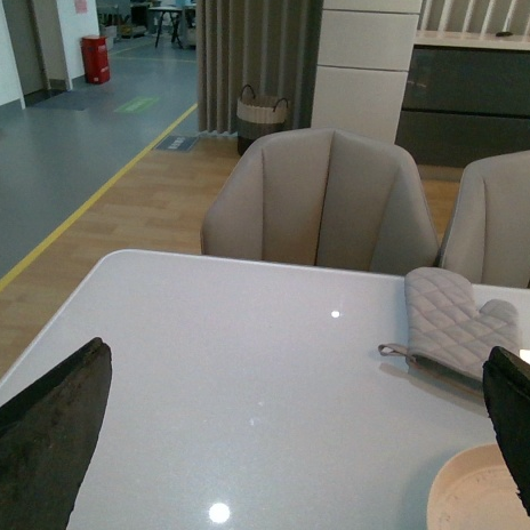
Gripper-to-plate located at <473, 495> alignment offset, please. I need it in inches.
Right: 7.8 in / down: 13.0 in

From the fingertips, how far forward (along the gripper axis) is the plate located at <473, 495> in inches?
7.0 in

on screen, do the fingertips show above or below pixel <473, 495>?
Above

